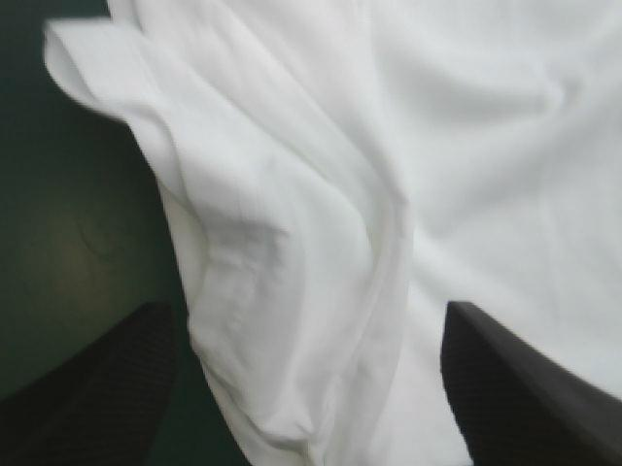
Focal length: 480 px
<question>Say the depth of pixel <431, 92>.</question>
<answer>Pixel <431, 92> sits about 8.2in away.</answer>
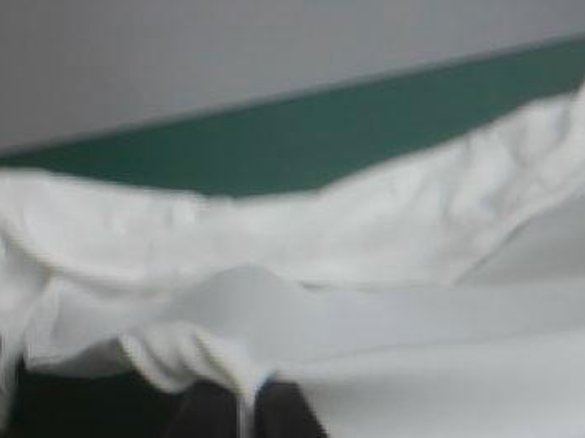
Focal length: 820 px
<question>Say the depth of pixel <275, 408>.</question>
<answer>Pixel <275, 408> sits about 4.1in away.</answer>
